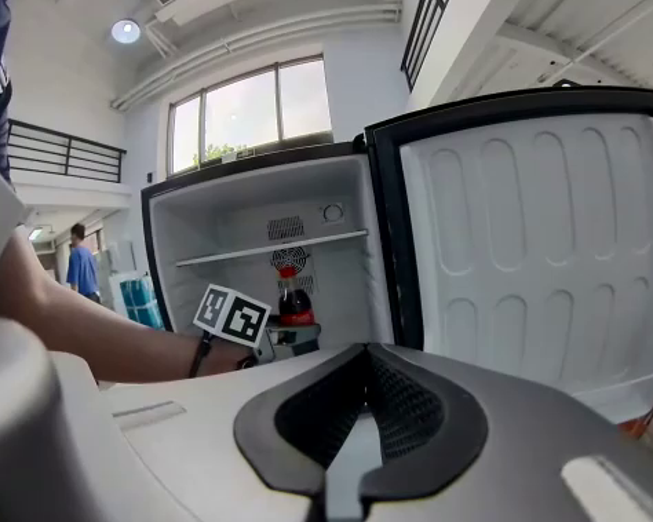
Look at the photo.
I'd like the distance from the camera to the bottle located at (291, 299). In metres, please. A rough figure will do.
0.39 metres.
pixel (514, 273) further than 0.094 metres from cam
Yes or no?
Yes.
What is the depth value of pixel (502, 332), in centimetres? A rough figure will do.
19 centimetres.
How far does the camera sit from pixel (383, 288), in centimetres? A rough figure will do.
30 centimetres.
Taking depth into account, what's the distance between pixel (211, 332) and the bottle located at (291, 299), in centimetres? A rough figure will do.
16 centimetres.
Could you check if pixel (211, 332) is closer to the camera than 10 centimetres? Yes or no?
No.
